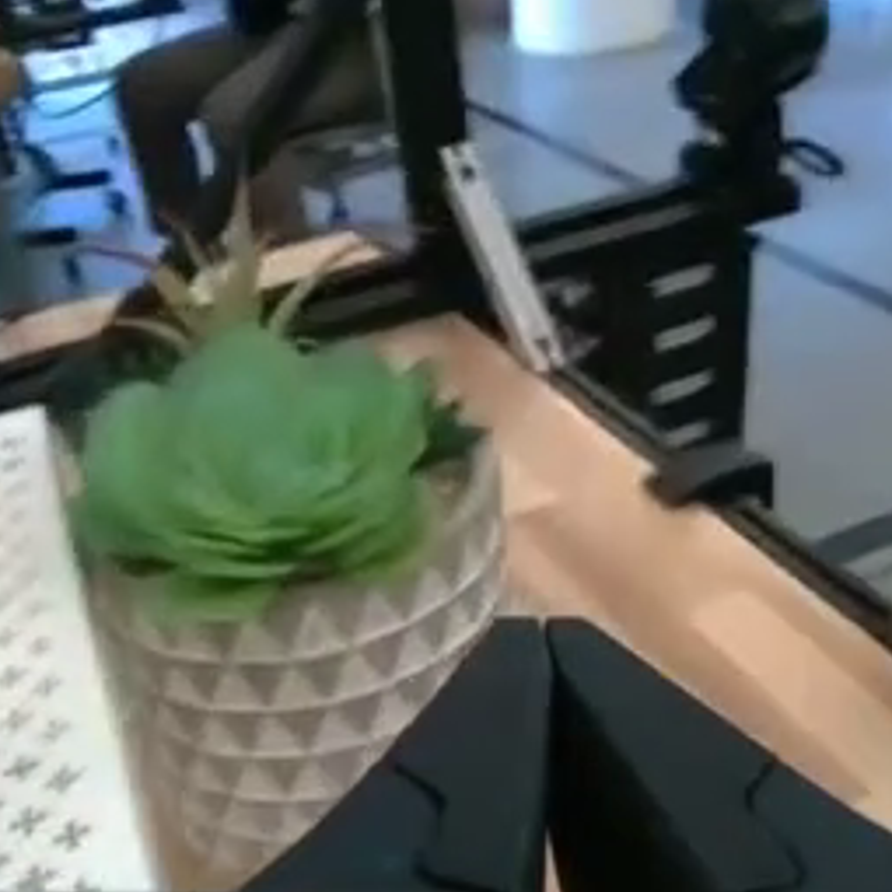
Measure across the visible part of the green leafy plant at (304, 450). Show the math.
Real span ~ 9.7 cm
Edges: (145, 382), (434, 506)
Span in the image = sqrt((434 - 145)**2 + (506 - 382)**2) = 314 px
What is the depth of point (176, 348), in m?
0.361
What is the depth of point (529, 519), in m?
0.573
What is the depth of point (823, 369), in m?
2.517
